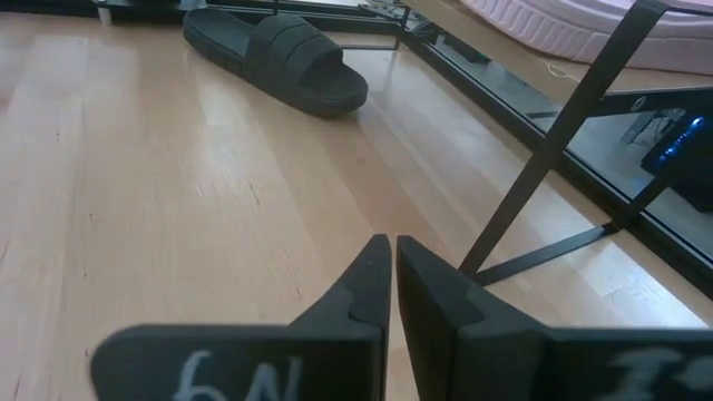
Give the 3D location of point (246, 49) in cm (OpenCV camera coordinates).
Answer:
(-11.3, -15.7, 37.6)

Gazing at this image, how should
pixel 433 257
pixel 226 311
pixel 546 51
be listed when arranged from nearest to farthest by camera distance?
1. pixel 433 257
2. pixel 546 51
3. pixel 226 311

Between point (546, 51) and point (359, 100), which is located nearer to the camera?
point (546, 51)

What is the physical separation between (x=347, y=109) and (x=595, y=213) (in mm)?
263

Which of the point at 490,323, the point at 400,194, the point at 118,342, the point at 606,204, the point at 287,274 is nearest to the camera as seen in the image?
the point at 118,342

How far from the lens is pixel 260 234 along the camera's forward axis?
0.804ft

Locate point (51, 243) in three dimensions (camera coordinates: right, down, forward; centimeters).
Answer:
(-17.5, 2.5, 20.7)

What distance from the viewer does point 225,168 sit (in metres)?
0.286

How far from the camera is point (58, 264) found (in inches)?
7.84

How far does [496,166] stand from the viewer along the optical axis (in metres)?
0.373

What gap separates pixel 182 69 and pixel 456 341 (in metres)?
0.416

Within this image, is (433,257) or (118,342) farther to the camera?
(433,257)

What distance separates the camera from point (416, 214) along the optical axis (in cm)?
29.3

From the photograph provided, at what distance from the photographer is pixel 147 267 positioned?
20.9 centimetres

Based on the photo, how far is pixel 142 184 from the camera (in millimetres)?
256

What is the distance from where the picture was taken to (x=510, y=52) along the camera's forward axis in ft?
0.581

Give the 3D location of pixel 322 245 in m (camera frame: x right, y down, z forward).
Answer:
(-0.023, 0.031, 0.249)

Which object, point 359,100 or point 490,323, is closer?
point 490,323

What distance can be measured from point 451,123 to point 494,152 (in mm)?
61

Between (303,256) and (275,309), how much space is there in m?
0.042

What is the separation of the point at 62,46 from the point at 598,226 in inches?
21.99

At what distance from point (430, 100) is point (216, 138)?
26.9cm

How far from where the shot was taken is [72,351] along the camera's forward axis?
6.66 inches
